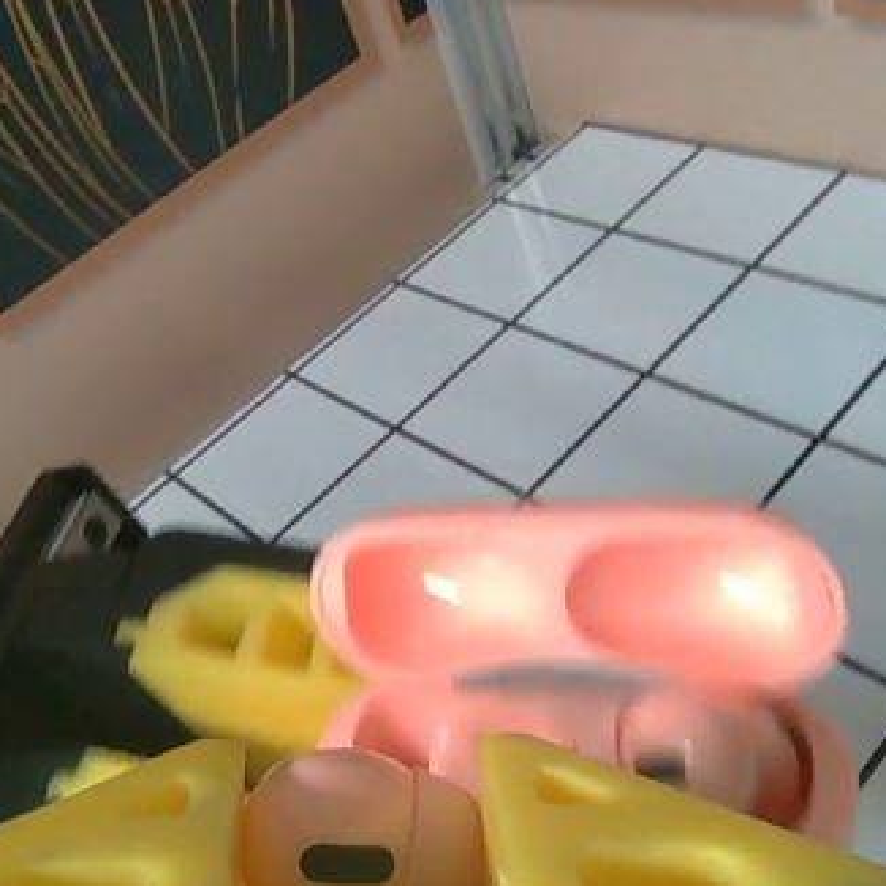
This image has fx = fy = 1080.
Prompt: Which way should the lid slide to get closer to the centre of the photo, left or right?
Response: Left.

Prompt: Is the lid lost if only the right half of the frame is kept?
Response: No.

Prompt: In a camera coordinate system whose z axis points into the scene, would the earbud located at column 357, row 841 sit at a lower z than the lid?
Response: Yes.

